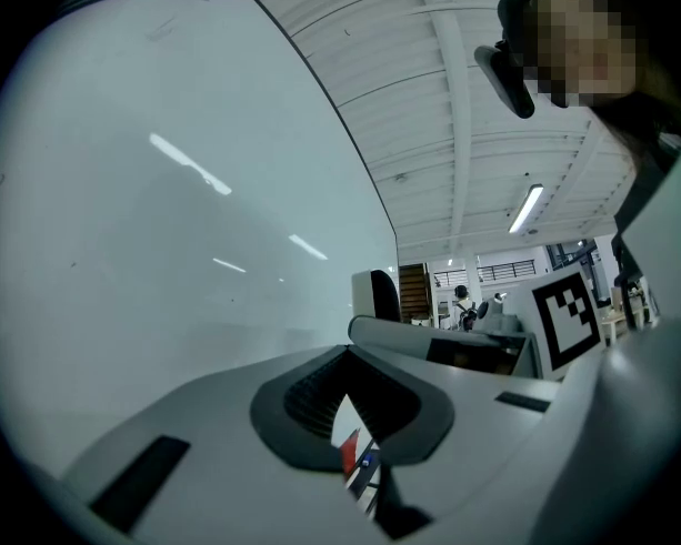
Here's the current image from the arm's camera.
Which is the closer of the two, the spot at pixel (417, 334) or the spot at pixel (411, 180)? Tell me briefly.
The nearer one is the spot at pixel (417, 334).
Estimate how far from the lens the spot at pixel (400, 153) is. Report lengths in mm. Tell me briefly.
Looks like 1602 mm.
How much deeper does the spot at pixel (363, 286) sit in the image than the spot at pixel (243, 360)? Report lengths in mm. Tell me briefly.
44 mm.
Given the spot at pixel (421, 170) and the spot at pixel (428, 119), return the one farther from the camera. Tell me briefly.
The more distant is the spot at pixel (421, 170).
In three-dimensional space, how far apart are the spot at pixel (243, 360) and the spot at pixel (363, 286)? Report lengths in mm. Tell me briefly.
roughly 107 mm
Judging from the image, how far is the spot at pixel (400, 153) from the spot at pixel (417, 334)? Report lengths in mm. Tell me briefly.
Close to 2152 mm.
